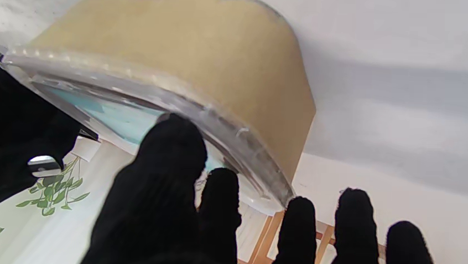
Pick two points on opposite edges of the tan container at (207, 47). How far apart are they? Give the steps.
True size ≈ 14.3 cm
Edges: (59, 19), (311, 121)
Size in pixels = √((311 - 59)² + (121 - 19)²) = 272 px
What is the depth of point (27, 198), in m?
0.72
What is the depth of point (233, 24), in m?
0.12
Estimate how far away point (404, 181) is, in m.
0.21
